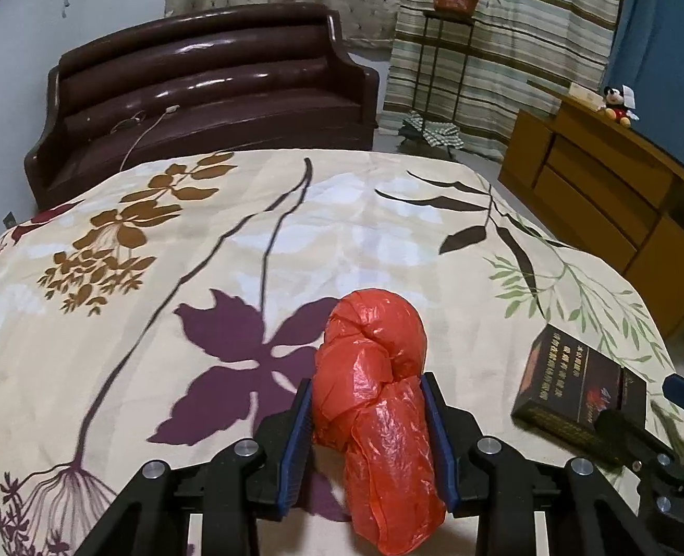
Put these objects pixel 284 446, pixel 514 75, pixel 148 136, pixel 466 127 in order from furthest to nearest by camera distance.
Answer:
pixel 466 127
pixel 514 75
pixel 148 136
pixel 284 446

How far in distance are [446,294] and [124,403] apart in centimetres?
20.5

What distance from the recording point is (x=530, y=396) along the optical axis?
0.127 metres

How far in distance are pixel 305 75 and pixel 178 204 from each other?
6.101ft

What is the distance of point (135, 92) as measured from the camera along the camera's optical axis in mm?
1352

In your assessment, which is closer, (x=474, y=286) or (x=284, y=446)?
(x=284, y=446)

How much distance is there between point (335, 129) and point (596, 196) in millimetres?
1345

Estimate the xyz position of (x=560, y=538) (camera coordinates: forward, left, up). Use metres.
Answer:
(0.042, -0.050, -0.059)

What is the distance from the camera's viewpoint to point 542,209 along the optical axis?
1.414 meters

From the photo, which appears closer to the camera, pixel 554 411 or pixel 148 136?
pixel 554 411

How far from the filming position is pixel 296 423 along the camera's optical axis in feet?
0.288

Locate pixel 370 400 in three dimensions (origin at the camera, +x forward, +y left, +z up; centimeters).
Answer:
(9.3, -0.9, -3.8)

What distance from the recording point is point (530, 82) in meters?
1.290

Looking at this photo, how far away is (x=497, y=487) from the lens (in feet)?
0.178

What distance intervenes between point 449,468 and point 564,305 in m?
0.200

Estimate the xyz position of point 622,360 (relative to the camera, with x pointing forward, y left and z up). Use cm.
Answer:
(16.2, -20.6, -5.5)

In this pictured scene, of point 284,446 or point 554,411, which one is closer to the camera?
point 284,446

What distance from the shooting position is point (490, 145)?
192.2 cm

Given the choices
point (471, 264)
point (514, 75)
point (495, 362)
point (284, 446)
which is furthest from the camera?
point (514, 75)

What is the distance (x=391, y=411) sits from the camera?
3.57 inches

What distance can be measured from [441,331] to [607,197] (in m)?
1.387

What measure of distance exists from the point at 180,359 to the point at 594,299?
0.306 metres

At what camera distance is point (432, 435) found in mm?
83
